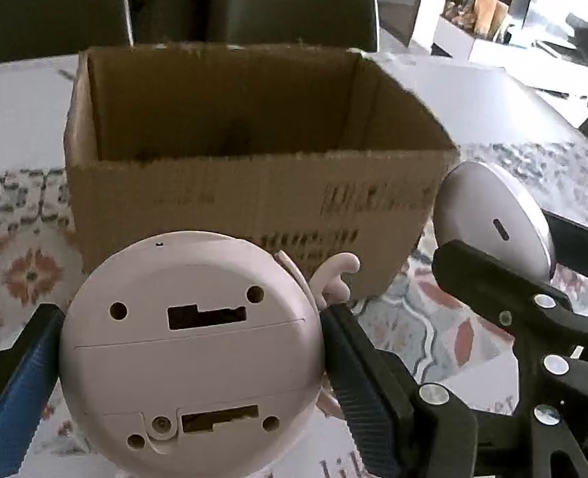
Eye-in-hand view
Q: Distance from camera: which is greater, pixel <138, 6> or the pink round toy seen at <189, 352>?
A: pixel <138, 6>
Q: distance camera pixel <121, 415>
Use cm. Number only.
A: 9.2
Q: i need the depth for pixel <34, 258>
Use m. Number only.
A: 0.307
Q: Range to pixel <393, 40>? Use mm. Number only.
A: 3062
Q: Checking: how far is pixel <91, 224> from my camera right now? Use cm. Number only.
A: 20.1
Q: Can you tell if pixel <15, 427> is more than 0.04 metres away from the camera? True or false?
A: True.
